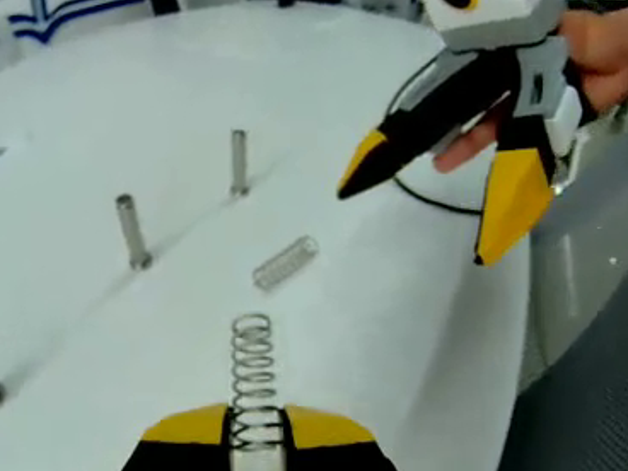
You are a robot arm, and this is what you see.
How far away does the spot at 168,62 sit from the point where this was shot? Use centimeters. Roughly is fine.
Looks like 59 centimeters.
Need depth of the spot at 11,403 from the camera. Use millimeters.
140 millimeters or so.
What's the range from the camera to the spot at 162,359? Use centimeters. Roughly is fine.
About 19 centimeters.
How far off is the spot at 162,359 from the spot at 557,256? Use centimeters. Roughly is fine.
Around 34 centimeters.
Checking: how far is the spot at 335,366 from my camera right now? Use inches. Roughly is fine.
It's about 8 inches away.
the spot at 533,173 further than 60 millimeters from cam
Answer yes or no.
yes
